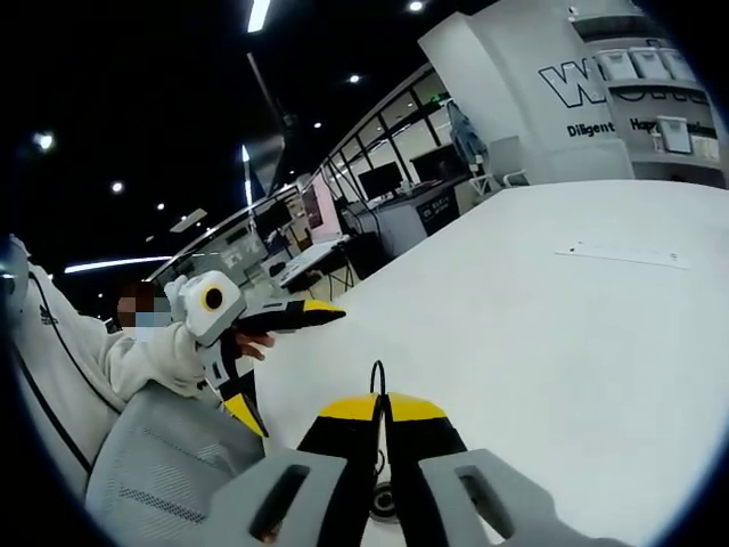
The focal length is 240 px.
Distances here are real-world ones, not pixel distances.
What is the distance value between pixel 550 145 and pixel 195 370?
2.567m

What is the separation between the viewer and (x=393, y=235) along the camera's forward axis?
2.555m

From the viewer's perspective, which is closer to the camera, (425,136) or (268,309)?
(268,309)

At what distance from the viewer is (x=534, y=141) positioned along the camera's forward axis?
1.556 meters

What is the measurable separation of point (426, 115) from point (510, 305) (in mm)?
3728

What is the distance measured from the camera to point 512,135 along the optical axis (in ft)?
5.481

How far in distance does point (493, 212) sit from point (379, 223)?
6.455ft

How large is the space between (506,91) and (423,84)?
1699mm

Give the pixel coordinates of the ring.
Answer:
(376, 377)

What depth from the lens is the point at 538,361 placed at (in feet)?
0.682

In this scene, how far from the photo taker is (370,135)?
13.555ft

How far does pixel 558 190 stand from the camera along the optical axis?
63.0 cm

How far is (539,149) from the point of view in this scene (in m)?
1.563

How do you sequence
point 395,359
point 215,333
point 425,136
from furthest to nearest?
point 425,136 → point 395,359 → point 215,333

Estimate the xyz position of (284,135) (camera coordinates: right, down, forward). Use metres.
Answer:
(-0.224, -0.352, 0.480)

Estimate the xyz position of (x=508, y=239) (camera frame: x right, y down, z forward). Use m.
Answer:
(0.306, -0.092, 0.495)

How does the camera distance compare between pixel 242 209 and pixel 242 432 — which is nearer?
pixel 242 432

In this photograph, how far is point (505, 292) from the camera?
34.4 centimetres
